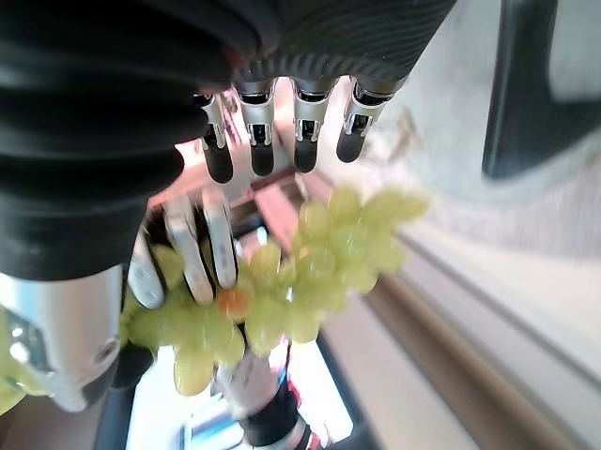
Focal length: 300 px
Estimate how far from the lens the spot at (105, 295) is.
roughly 0.067 meters
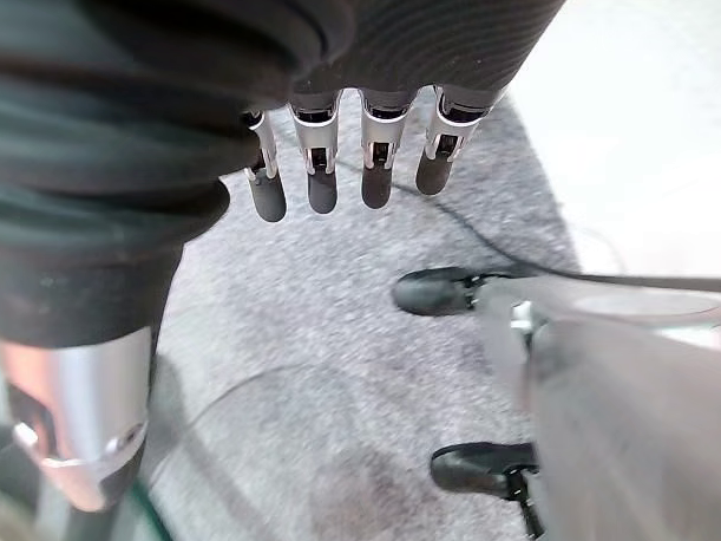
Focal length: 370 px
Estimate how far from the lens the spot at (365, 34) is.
roughly 0.070 meters
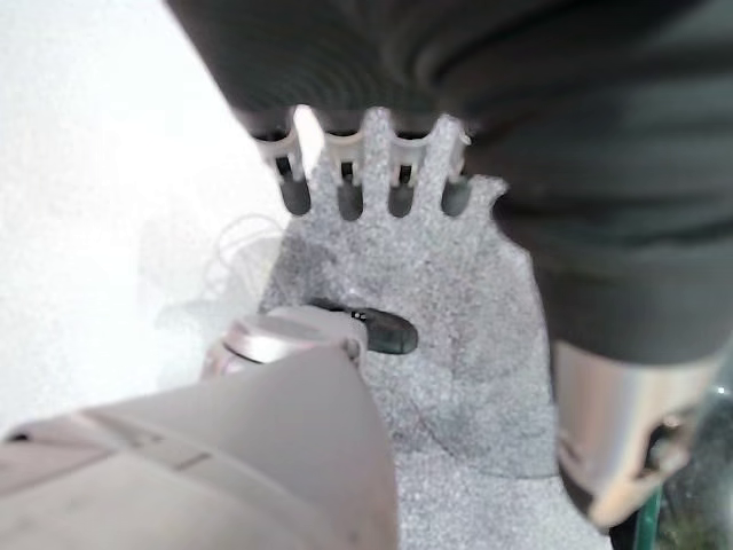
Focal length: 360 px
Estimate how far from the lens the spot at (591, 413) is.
roughly 0.062 meters
